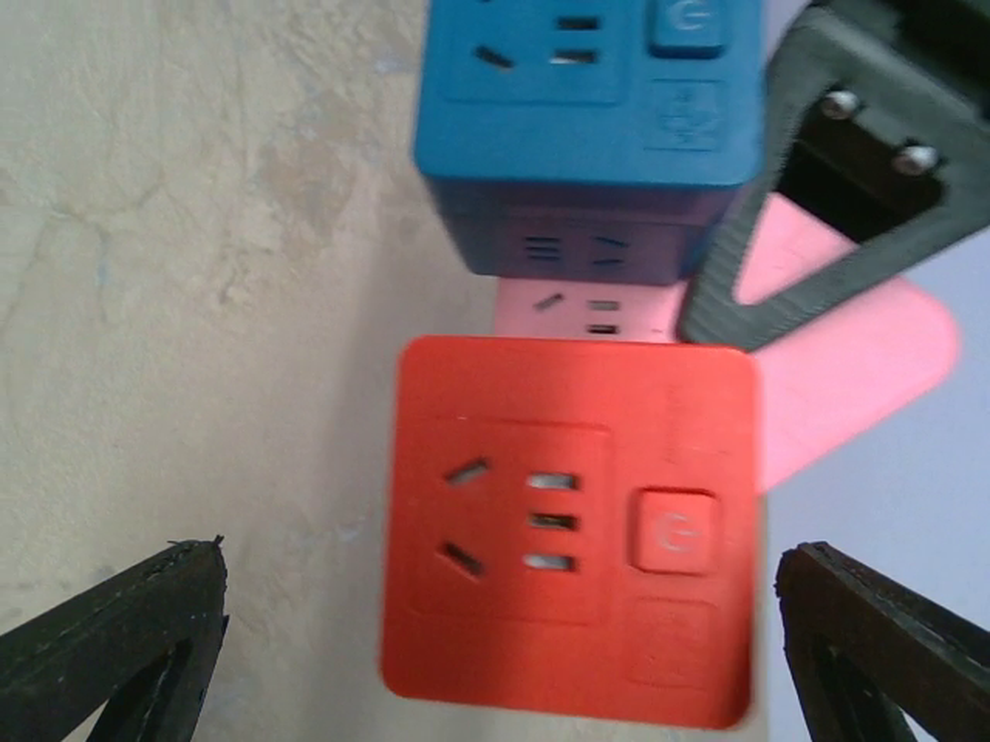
**Question:** Between the blue cube adapter at pixel (590, 130) and the pink block at pixel (843, 371), which has the smaller pixel column number, counting from the image's left edge: the blue cube adapter at pixel (590, 130) or the pink block at pixel (843, 371)?
**Answer:** the blue cube adapter

**Question:** Suppose a sound pulse were emitted from the camera. Which would it hit sooner, the pink block at pixel (843, 371) or the red cube adapter at pixel (573, 560)?
**Answer:** the red cube adapter

**Question:** Picture this frame reflected across its horizontal center line. On which side of the pink block at pixel (843, 371), left or right, does the blue cube adapter at pixel (590, 130) land?
**Answer:** left

**Question:** A shout from the camera bounces off each object. Which of the red cube adapter at pixel (573, 560) or the pink block at pixel (843, 371) sends its echo back slower?
**Answer:** the pink block

